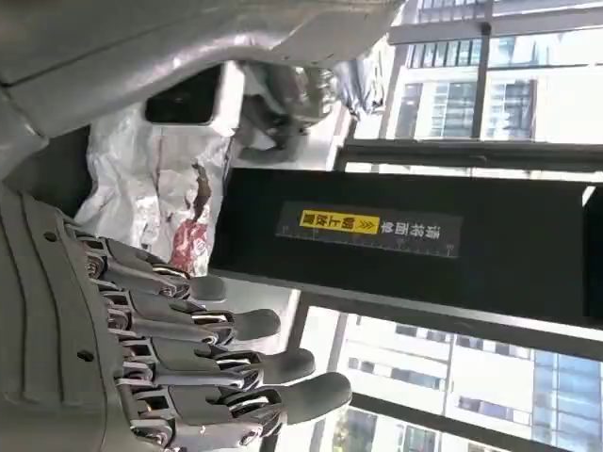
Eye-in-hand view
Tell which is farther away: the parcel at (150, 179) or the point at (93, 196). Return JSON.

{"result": "parcel at (150, 179)"}

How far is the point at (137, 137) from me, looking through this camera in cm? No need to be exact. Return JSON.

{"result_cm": 36}

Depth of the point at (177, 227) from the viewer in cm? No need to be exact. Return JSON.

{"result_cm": 41}

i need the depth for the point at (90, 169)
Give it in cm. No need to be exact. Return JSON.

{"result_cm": 32}

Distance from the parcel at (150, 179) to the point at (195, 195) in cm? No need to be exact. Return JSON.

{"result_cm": 7}

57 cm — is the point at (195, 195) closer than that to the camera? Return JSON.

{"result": true}

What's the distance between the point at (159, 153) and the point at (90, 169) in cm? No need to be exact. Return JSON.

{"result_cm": 8}

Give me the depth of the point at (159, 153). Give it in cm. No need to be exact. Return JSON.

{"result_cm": 39}

